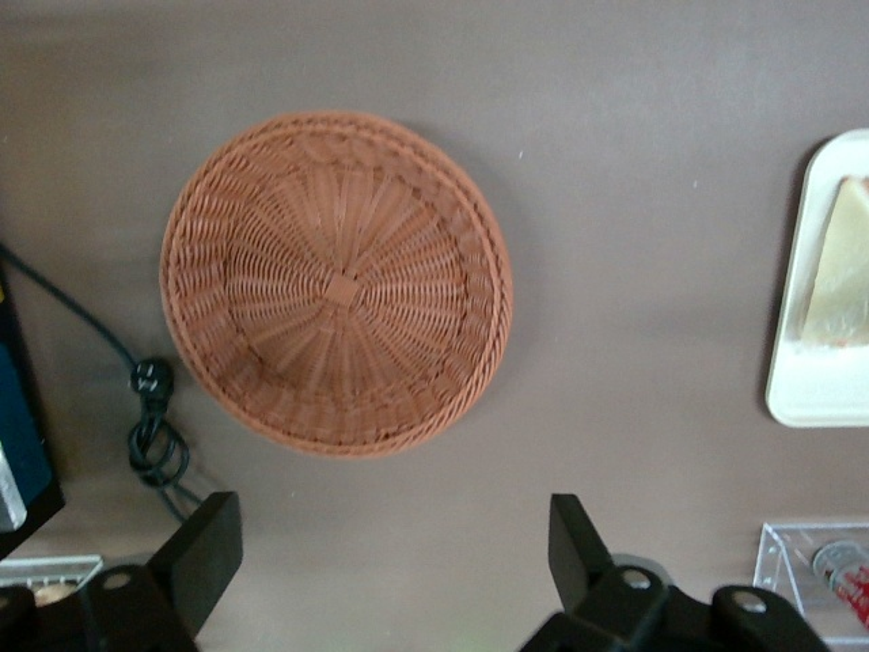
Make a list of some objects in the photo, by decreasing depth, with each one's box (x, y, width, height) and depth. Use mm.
- clear plastic container: [0, 554, 103, 52]; 592 mm
- clear plastic container: [754, 522, 115, 130]; 563 mm
- white rectangular tray: [767, 129, 102, 298]; 496 mm
- cheese wedge: [801, 178, 68, 168]; 468 mm
- brown wicker basket: [160, 113, 352, 343]; 468 mm

